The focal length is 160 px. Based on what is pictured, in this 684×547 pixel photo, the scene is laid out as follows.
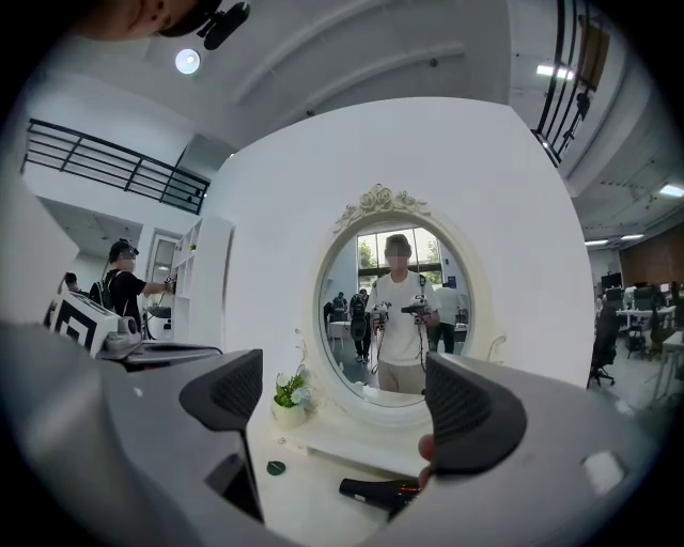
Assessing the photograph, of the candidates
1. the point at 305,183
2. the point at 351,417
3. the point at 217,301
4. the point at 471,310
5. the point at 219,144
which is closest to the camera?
the point at 471,310

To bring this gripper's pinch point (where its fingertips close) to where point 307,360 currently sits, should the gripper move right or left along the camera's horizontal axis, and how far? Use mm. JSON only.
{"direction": "left", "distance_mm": 109}

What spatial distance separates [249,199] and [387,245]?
115.1cm

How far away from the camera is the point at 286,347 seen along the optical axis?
59.3 centimetres

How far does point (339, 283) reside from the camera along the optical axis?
0.54 meters

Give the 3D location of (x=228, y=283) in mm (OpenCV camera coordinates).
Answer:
(-836, 86, 1054)

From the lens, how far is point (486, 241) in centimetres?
32.5

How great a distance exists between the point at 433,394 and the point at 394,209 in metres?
0.46

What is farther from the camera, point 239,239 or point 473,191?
point 239,239

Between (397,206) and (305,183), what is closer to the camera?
(397,206)

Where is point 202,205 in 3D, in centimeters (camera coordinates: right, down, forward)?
(-268.0, -128.9, 242.6)

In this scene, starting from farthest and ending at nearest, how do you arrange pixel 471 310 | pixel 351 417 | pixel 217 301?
pixel 217 301, pixel 351 417, pixel 471 310

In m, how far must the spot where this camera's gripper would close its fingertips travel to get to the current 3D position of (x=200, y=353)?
0.15

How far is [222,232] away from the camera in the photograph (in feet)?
3.64

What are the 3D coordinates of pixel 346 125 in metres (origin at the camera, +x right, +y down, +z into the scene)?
(0.030, -0.752, 0.659)

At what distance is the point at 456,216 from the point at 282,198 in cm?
78.8

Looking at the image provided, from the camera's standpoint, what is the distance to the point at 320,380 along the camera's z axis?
472 millimetres

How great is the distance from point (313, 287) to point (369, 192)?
35.2cm

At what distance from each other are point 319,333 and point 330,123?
42.78 inches

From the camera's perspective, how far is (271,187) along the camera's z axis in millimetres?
893

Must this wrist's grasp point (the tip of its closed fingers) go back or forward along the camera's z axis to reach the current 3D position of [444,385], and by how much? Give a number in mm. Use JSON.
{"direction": "back", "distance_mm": 43}

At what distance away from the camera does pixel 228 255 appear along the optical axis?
3.718 feet

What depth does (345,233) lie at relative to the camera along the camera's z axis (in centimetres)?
51.6

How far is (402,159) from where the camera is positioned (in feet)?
1.55

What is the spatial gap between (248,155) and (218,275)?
55.13 inches

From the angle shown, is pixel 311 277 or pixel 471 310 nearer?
pixel 471 310

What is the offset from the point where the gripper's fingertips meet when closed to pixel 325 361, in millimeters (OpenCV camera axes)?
(-43, 238, 376)
